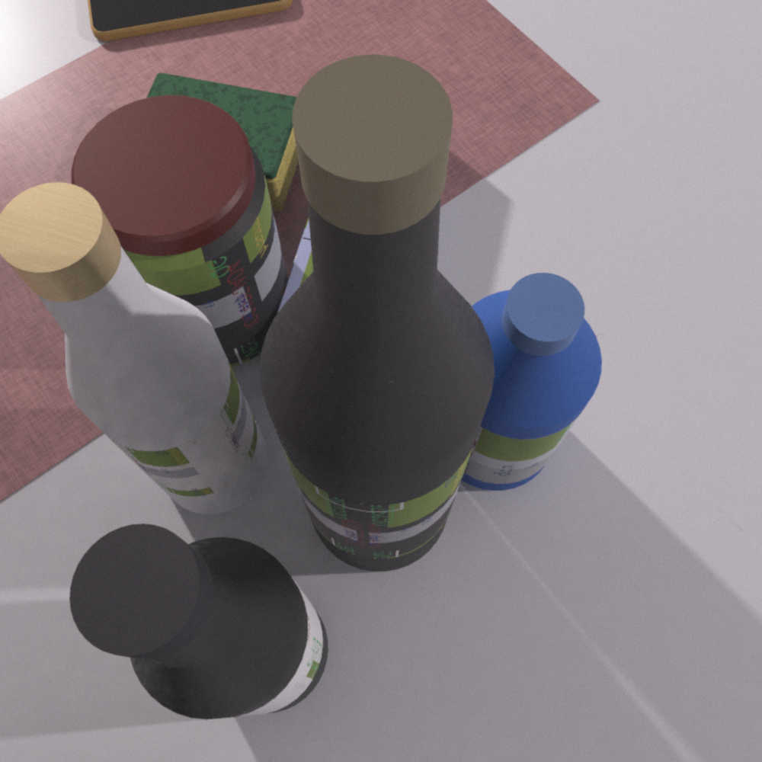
Prompt: The bottle at pixel (532, 379) is how far from the camera?
Response: around 314 millimetres

Prompt: Tell me the distance between the bottle at pixel (532, 379) and the jar at pixel (190, 211).
Response: around 161 millimetres

Prompt: Estimate the distance between the camera and the jar at pixel (190, 211).
Response: around 332 millimetres

Prompt: Give the depth of point (142, 167) relative to the camera.
Response: around 341 millimetres

Prompt: How far back from the lens is point (109, 146)?
Response: around 346 millimetres

Prompt: Can you tell how far point (571, 419) is from the camera?
Response: around 335 millimetres

Prompt: I need to know which of point (263, 474) and point (185, 180) is farther from the camera.
Response: point (263, 474)

Prompt: Tell me the distance from the viewpoint to point (260, 250).
Response: around 374 millimetres

